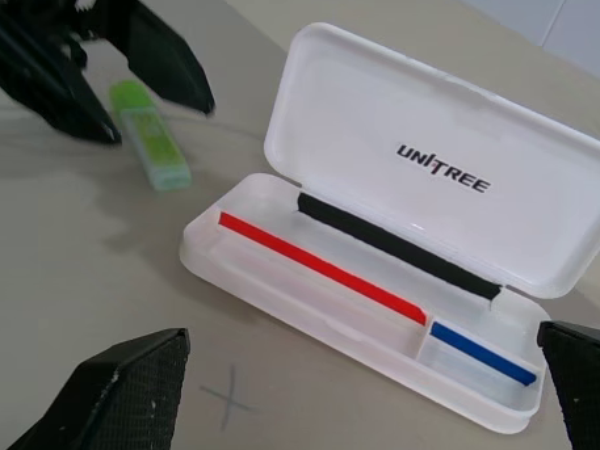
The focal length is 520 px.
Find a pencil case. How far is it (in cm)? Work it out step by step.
Location: (437, 244)
Endpoints: (264, 151), (563, 294)
Apparent size = sqrt((563 - 264)^2 + (294 - 151)^2) = 331 px
Physical size ≈ 20.8 cm
Depth = focal length * physical size / apparent size = 520 * 20.8 / 331 = 32.7 cm
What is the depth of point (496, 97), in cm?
27.2
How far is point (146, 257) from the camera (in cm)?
28.8
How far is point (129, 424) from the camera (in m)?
0.073
